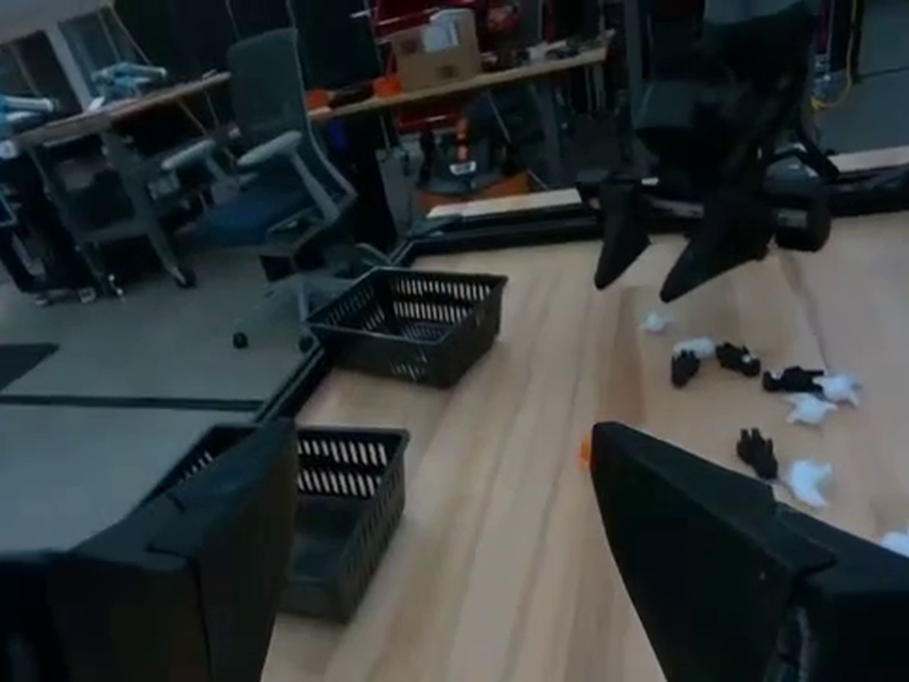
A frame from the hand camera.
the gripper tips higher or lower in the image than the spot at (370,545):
higher
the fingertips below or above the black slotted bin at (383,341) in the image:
below
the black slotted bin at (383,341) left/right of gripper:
left
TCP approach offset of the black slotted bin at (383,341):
36.6 cm
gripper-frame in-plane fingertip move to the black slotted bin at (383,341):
left 4.0 cm; down 10.9 cm
